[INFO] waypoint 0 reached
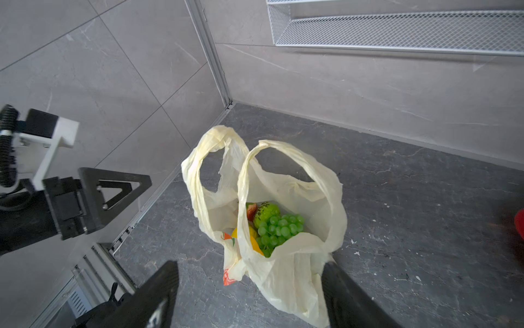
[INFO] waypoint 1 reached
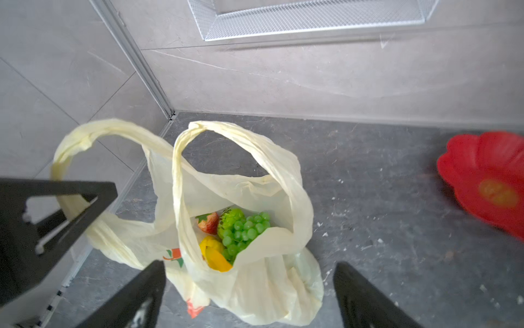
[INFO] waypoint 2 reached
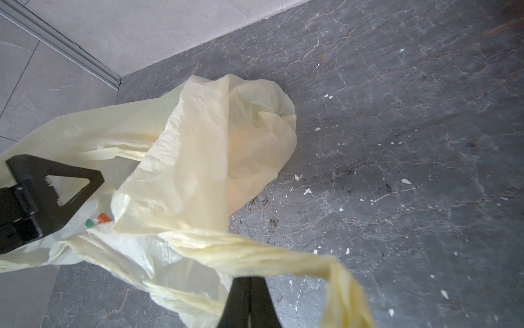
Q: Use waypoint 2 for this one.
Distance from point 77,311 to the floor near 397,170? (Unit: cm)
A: about 64.1 centimeters
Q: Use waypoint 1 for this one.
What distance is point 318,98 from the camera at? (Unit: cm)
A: about 59.2 centimeters
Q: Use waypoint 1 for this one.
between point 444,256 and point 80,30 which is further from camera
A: point 80,30
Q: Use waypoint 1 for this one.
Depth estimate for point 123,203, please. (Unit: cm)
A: about 57.7 centimeters
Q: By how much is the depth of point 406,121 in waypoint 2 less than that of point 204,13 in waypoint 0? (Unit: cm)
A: 41.2 centimeters
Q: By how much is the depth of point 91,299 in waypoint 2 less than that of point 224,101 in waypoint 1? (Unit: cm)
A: 32.4 centimeters
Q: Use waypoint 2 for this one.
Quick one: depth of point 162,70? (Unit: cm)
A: about 52.1 centimeters
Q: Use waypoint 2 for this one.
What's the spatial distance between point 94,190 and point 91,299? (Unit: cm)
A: about 32.8 centimeters
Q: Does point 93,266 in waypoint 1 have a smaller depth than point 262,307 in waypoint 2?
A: no
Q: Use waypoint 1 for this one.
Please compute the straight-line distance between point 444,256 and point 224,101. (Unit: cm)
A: about 71.5 centimeters
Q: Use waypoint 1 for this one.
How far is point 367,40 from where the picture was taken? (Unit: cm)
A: about 44.4 centimeters
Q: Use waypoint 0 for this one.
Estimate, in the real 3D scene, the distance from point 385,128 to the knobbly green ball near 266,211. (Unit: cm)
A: about 46.1 centimeters
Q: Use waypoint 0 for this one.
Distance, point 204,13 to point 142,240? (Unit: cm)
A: about 74.2 centimeters
